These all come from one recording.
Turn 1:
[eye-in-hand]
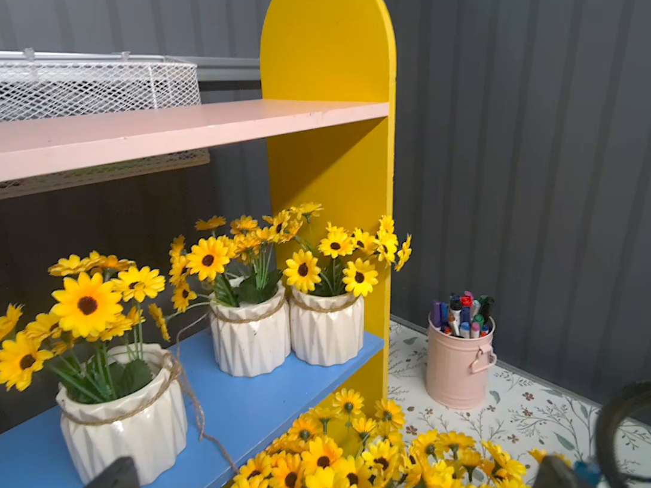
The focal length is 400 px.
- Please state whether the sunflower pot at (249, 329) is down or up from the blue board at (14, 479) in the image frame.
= up
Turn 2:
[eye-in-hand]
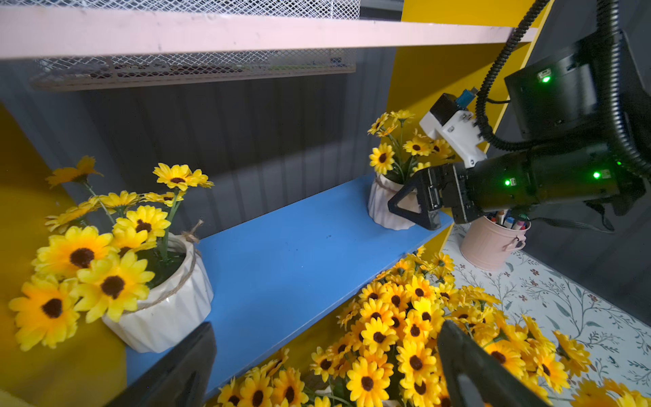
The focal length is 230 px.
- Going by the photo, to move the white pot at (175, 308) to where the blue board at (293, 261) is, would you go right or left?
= right
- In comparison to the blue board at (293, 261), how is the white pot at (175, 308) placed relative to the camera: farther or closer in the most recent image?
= closer
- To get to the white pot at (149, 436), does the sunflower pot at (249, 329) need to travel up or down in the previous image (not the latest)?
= down
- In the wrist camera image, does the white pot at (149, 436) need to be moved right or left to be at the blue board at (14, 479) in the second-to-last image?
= left
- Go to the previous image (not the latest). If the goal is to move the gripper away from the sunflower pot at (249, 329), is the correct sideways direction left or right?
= right
